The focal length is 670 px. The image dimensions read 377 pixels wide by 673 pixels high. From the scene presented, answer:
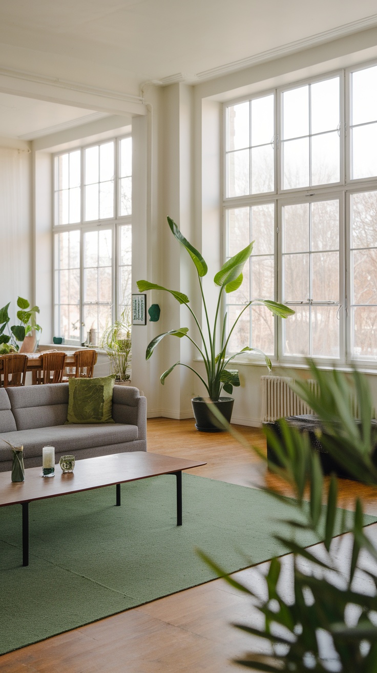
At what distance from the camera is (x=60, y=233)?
10.9m

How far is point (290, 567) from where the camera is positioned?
3322 millimetres

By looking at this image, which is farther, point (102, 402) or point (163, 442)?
point (163, 442)

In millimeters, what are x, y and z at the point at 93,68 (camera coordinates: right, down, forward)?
(-1047, -2964, 7441)

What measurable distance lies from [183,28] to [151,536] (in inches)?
191

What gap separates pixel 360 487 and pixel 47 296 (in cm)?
715

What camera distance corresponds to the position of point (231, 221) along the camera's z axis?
26.9ft

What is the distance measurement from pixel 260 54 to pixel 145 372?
151 inches

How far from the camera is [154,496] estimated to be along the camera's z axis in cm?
479

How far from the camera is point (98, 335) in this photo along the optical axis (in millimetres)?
10031

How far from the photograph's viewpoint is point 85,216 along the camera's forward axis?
1037cm

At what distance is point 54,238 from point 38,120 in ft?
6.54

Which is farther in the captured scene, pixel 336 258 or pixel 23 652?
pixel 336 258

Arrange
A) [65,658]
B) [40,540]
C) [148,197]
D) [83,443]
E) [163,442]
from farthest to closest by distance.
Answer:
[148,197], [163,442], [83,443], [40,540], [65,658]

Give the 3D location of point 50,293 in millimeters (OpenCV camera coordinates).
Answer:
(-2271, -704, 11055)

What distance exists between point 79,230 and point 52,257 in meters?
0.85

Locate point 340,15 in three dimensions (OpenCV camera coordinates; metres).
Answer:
(1.39, -2.92, 6.12)

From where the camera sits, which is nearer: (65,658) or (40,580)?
(65,658)

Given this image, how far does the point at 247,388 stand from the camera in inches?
306

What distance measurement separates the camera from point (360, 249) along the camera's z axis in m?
6.78

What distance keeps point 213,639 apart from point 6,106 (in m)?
8.03

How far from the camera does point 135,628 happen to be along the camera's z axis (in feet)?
8.95

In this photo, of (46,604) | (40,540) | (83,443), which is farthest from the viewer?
(83,443)
